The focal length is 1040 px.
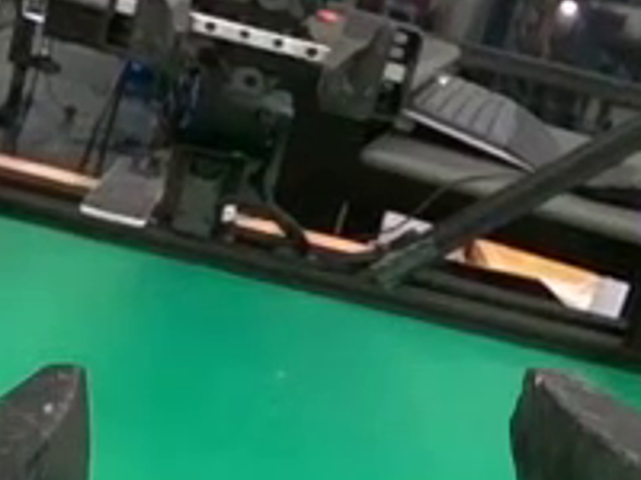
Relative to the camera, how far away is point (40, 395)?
0.098m

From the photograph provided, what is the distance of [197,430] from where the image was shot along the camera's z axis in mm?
535

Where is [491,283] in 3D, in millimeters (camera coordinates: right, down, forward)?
(146, 38, 929)

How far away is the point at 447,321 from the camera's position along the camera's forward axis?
81.4cm

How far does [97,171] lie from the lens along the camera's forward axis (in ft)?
3.053

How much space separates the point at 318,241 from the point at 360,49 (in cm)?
32.6

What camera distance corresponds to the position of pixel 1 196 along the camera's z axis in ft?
2.579

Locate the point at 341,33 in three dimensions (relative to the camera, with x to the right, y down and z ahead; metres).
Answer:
(0.010, -0.118, 0.596)

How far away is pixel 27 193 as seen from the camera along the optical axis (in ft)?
2.641

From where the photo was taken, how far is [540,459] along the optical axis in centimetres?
10.7

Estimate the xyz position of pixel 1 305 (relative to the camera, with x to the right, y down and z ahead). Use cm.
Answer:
(-19.4, 4.0, 61.2)

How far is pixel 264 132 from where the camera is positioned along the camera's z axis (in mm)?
766

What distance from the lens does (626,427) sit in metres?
0.092
